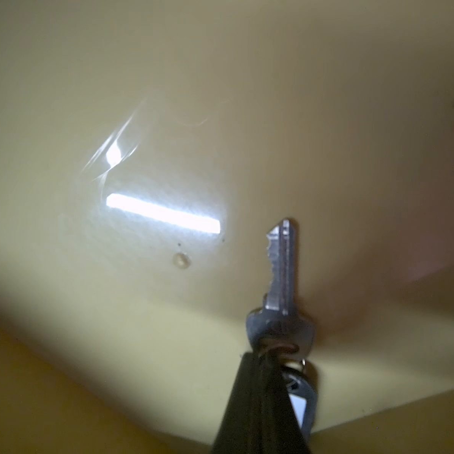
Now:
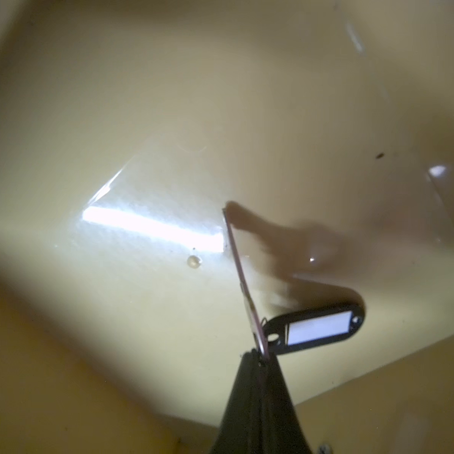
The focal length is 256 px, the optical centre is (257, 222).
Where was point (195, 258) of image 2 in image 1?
[183, 256]
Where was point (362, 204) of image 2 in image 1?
[421, 181]
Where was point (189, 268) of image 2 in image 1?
[176, 268]
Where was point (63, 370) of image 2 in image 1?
[34, 385]
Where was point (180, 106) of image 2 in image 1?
[143, 32]
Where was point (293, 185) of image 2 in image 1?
[316, 152]
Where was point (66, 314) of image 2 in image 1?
[34, 320]
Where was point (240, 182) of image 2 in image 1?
[238, 150]
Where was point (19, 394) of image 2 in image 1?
out of view
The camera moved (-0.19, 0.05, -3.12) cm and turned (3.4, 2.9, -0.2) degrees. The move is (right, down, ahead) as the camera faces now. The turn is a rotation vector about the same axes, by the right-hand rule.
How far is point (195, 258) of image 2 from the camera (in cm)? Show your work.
Match in image 1: (183, 256)
Lens distortion: small
With the camera's turn undone = (183, 256) rotated by (-3.4, -2.9, 0.2) degrees = (168, 272)
Shift in x = 168 − 195 = -27 px
Pixels from centre = 168 − 257 = -89 px
Depth = (focal length × move right − pixels from centre × move ahead) ÷ shift = (256 × (-0.19) − (-89) × (-3.12)) ÷ (-27) = (-48.64 − 277.68) ÷ (-27) = -326.32 ÷ (-27) = 12.1 cm
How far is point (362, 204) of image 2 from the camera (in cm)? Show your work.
Match in image 1: (421, 181)
Lens distortion: small
With the camera's turn undone = (421, 181) rotated by (-3.4, -2.9, 0.2) degrees = (402, 198)
Shift in x = 402 − 362 = 40 px
Pixels from centre = 402 − 257 = 145 px
Depth = (focal length × move right − pixels from centre × move ahead) ÷ shift = (256 × (-0.19) − 145 × (-3.12)) ÷ 40 = (-48.64 − (-452.4)) ÷ 40 = 403.76 ÷ 40 = 10.1 cm
